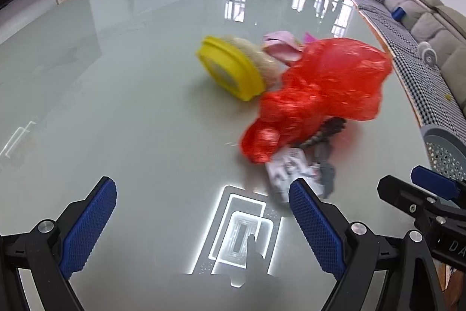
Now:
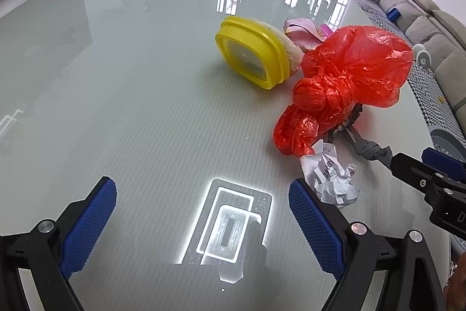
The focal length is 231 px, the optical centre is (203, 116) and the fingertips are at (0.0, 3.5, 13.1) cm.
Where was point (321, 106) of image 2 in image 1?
[278, 118]
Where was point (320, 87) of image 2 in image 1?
[280, 100]
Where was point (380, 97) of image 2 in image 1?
[347, 108]
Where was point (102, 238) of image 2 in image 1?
[104, 239]
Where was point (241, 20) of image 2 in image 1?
[216, 39]
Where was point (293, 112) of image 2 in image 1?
[257, 123]
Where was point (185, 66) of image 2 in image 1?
[176, 80]
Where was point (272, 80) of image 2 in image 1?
[247, 93]
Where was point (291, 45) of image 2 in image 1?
[265, 60]
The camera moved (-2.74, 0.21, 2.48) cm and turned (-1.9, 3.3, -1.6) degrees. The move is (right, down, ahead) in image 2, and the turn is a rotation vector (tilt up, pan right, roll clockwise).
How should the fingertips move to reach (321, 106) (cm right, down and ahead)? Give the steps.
Match in image 1: (278, 118)
Lens distortion: too large to triangulate
Depth by eye ~ 13.9 cm
Right of the camera ~ 7.9 cm
Down from the camera ~ -0.6 cm
From the fingertips = (right, down, depth) - fingertips = (7.9, -0.6, 13.9) - (0.0, 3.5, 13.1) = (7.9, -4.1, 0.8) cm
Between the fingers? no
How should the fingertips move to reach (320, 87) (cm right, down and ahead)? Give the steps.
Match in image 1: (280, 100)
Lens distortion: too large to triangulate
Depth by eye ~ 14.0 cm
Right of the camera ~ 7.9 cm
Down from the camera ~ -1.9 cm
From the fingertips = (right, down, depth) - fingertips = (7.9, -1.9, 14.0) - (0.0, 3.5, 13.1) = (7.9, -5.4, 0.9) cm
Between the fingers? no
